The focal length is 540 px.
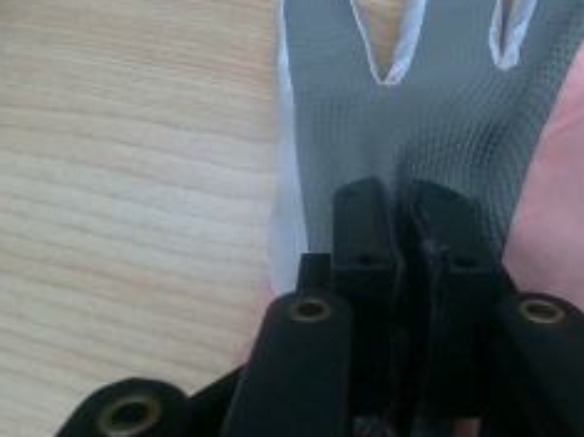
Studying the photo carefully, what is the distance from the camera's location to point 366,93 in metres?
0.141

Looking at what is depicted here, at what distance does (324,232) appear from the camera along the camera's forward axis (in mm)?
115

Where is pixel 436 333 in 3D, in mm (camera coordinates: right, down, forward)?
(21, 17, 77)

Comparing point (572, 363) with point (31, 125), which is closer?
point (572, 363)

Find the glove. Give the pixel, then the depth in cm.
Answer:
(510,105), 12.9 cm

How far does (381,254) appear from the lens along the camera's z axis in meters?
0.079

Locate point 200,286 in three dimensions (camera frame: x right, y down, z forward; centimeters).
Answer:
(-2.3, 1.8, 14.3)

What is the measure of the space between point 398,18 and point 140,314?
0.378ft

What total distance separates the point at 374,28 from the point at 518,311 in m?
0.120

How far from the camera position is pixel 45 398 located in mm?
140

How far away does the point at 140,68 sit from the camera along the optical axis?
0.591ft

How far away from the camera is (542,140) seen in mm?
115

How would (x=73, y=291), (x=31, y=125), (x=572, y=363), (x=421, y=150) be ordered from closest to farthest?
(x=572, y=363), (x=421, y=150), (x=73, y=291), (x=31, y=125)

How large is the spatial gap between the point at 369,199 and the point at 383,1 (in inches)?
3.92

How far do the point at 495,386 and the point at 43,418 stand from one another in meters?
0.113

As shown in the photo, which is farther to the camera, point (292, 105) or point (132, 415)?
point (292, 105)

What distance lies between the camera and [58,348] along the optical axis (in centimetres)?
14.5

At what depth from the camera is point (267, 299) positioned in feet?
0.446
